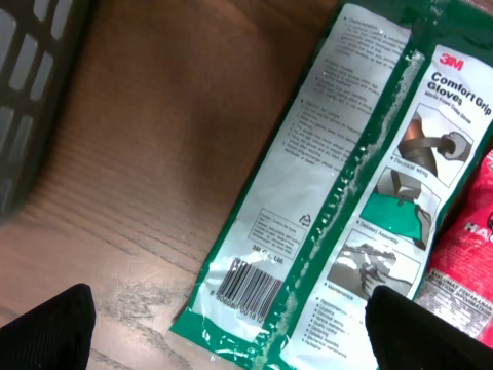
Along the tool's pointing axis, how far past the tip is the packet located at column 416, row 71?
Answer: Projected onto the approach axis, the distance from the fingertips to the packet located at column 416, row 71 comes to 163 mm.
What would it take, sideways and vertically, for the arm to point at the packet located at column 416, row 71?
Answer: To face the packet located at column 416, row 71 head-on, the hand should translate 127 mm to the right and 43 mm up.
